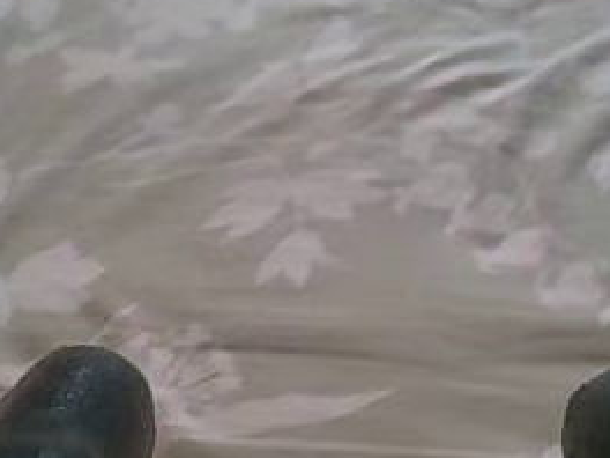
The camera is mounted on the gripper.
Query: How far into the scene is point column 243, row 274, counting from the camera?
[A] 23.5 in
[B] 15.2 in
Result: [B] 15.2 in
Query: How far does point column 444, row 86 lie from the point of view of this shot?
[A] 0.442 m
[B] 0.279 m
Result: [A] 0.442 m
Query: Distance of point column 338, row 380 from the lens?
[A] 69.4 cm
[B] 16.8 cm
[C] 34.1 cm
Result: [C] 34.1 cm
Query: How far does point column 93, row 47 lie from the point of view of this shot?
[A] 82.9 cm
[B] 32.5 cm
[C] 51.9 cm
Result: [C] 51.9 cm
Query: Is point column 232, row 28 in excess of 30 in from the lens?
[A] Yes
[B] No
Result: [B] No
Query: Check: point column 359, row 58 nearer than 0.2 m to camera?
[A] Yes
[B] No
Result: [B] No
